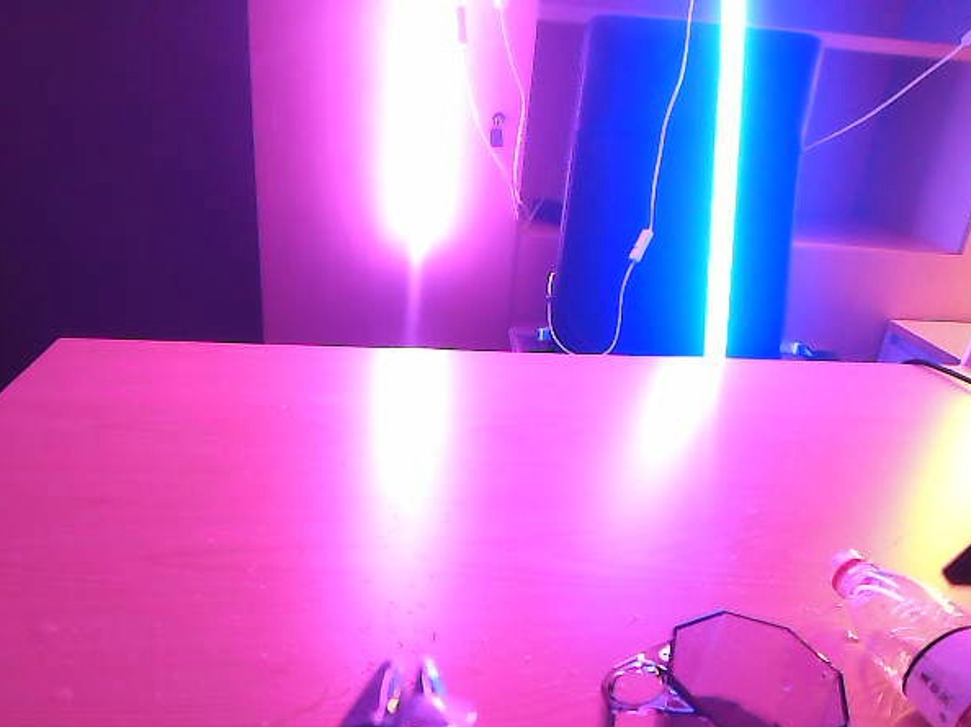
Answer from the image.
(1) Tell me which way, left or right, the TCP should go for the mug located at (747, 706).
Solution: right
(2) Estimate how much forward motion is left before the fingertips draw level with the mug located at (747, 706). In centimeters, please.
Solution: 15.9
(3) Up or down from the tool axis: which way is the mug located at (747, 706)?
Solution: down
